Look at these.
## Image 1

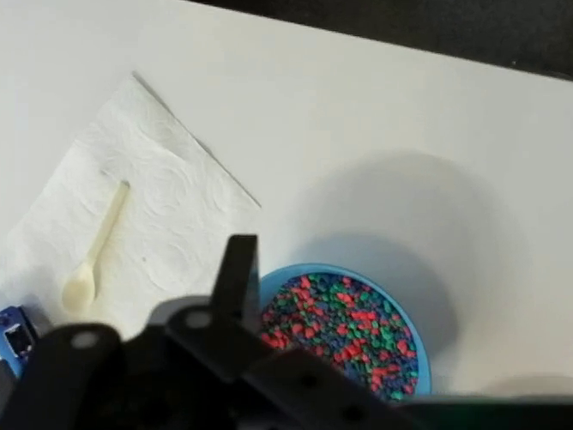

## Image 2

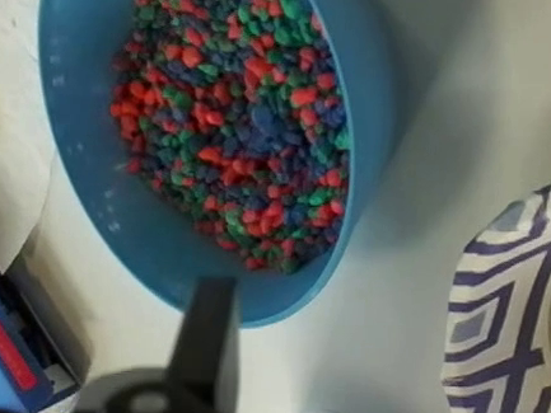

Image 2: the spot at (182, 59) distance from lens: 39 cm
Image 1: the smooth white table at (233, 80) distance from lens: 56 cm
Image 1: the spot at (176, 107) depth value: 59 cm
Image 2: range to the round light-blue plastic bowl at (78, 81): 42 cm
